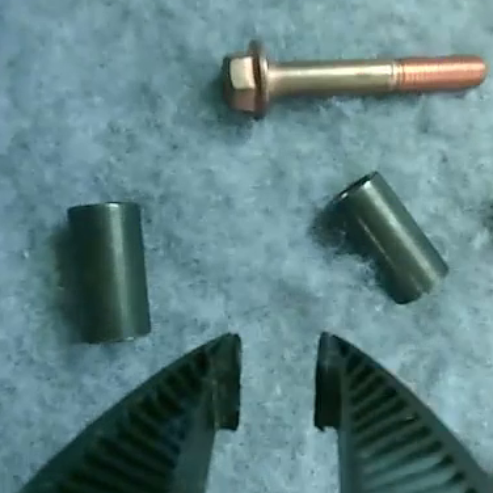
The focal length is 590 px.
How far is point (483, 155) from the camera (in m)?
0.174
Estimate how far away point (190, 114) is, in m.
0.160
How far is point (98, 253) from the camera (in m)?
0.143
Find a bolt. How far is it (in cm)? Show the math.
Position in the image: (355, 75)
Edges: (223, 77), (439, 90)
Apparent span = √((439 − 223)² + (90 − 77)²) = 216 px
Real span ≈ 6.2 cm
Distance from the camera = focal length × real span ÷ apparent span = 590 × 6.2 ÷ 216 = 16.9 cm
